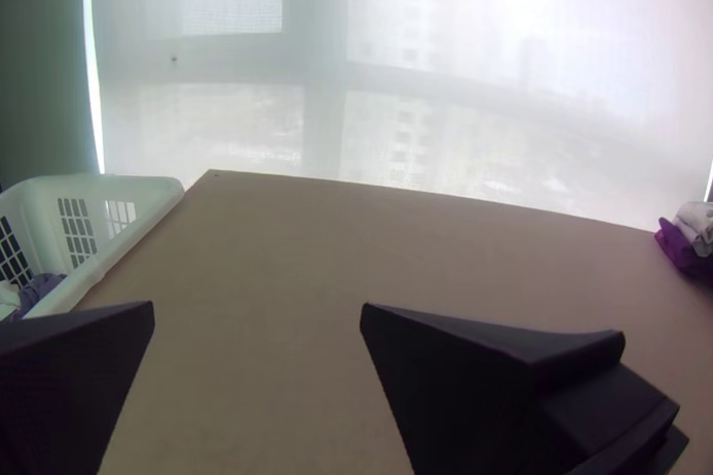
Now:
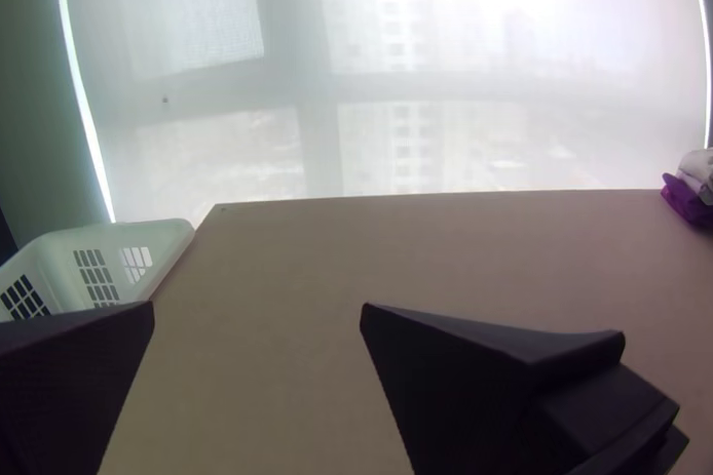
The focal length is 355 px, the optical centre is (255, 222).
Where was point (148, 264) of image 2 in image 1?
[131, 219]
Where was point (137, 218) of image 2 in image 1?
[127, 171]
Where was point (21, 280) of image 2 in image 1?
[0, 222]
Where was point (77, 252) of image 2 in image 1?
[61, 200]
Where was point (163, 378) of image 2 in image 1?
hidden
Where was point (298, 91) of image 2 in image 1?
[309, 73]
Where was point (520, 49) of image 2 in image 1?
[535, 75]
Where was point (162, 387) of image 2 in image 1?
hidden
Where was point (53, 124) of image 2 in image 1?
[57, 68]
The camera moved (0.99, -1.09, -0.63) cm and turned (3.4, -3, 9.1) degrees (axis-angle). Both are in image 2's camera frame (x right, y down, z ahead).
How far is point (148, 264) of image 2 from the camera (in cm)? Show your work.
In image 1: (131, 219)
Lens distortion: small
Corrected for the turn = (131, 219) rotated by (-3.4, 3, -9.1) degrees = (154, 258)
Shift in x = 154 - 148 = 6 px, too small to triangulate
Depth by eye ≈ 58.9 cm
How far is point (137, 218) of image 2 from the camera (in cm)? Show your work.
In image 1: (127, 171)
Lens distortion: small
Corrected for the turn = (127, 171) rotated by (-3.4, 3, -9.1) degrees = (144, 212)
Shift in x = 144 - 137 = 7 px, too small to triangulate
Depth by eye ≈ 89.0 cm
